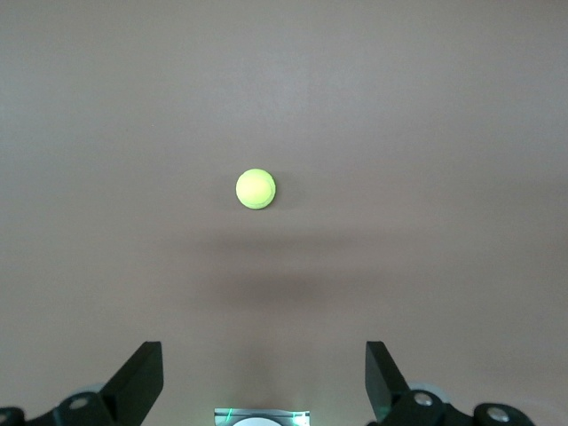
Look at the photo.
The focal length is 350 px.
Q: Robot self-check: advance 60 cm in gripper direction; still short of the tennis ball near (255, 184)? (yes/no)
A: No
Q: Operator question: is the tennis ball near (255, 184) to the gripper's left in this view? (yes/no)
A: Yes
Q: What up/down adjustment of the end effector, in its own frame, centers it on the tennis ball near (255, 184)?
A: 8.0 cm up
